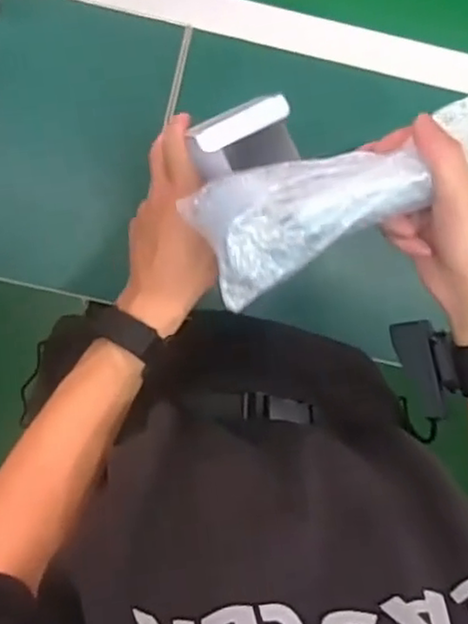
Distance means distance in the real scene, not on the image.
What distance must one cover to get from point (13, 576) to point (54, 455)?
0.067m

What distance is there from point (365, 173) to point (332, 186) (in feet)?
0.078

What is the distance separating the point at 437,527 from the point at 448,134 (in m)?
0.230

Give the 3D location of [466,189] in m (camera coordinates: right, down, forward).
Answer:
(0.141, -0.077, 0.414)

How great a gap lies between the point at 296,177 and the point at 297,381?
0.177 metres

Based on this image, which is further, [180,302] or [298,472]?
[180,302]

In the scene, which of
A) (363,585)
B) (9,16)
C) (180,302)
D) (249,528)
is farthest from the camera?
(9,16)

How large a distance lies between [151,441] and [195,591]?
11.3 centimetres

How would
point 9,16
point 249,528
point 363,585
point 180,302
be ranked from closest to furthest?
point 363,585, point 249,528, point 180,302, point 9,16

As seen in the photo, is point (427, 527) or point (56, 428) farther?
point (56, 428)

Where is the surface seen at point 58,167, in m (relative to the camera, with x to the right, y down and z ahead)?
(-0.197, -0.163, 0.714)

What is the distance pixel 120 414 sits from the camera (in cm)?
43.5

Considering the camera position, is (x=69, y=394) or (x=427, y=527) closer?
(x=427, y=527)

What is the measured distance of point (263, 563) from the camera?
32.9cm

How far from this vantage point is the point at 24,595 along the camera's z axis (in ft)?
1.189

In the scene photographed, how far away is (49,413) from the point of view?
42.5 cm

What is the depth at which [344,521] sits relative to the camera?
0.358m

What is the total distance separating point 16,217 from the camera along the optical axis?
777mm

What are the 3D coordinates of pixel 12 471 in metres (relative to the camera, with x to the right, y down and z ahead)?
(-0.135, 0.095, 0.408)

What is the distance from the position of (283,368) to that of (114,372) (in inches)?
5.87

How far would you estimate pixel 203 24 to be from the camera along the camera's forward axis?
64.3 centimetres

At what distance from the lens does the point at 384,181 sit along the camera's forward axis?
0.412m

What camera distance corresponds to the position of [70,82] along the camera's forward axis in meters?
0.666
